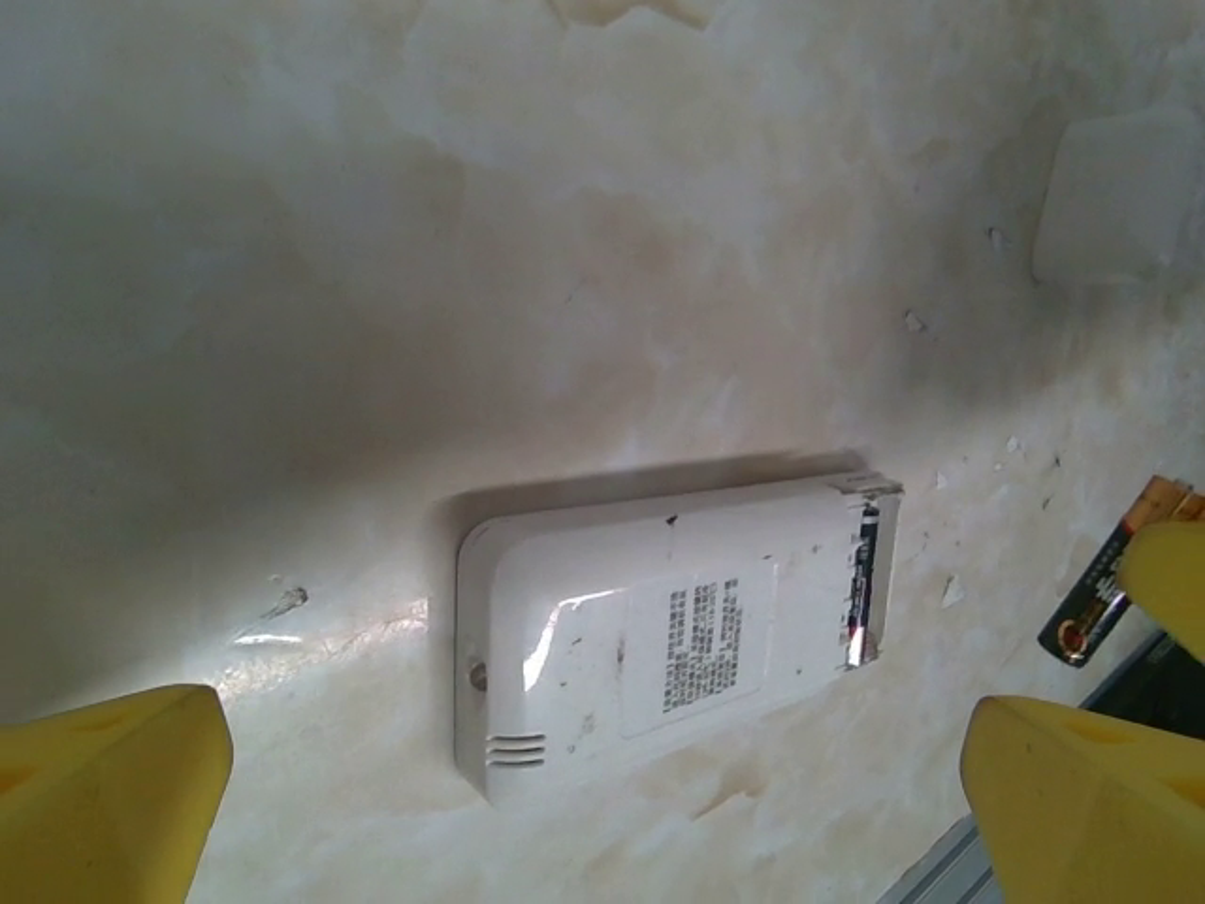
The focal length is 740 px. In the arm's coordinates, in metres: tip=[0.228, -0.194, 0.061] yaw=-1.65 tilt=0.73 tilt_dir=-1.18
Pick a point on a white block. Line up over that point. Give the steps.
White block: pixel (1123, 179)
Going straight down, the gripper lands at: (424, 617)
Offset right in the picture: about 0.223 m
Offset up in the picture: about 0.101 m
Picture right, in the arm's axes = (cos(yaw), sin(yaw)) = (cos(-1.65), sin(-1.65)) = (-0.079, -0.997)
Picture up, in the arm's axes = (-sin(yaw), cos(yaw)) = (0.997, -0.079)
Move = offset right * picture right + offset up * picture up = 0.223 * (-0.079, -0.997) + 0.101 * (0.997, -0.079) = (0.083, -0.230) m
New position = tip + move = (0.228, -0.194) + (0.083, -0.230) = (0.311, -0.424) m
Distance to move = sqrt(0.083^2 + (-0.230)^2) = 0.245 m
Lined up before the move (within 0.02 m)? 0.245 >= 0.02, so no
